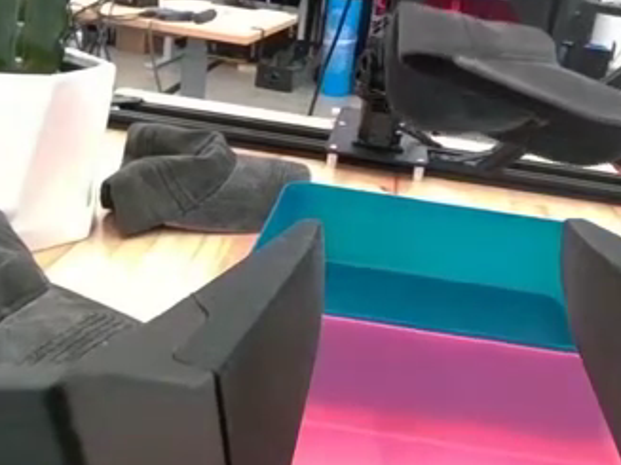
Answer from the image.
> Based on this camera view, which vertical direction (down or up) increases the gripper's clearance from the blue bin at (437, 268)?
Up
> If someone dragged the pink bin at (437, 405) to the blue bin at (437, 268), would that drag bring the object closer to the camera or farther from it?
Farther
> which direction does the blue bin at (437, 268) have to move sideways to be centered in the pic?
Left
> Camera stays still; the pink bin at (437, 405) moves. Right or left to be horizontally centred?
Left
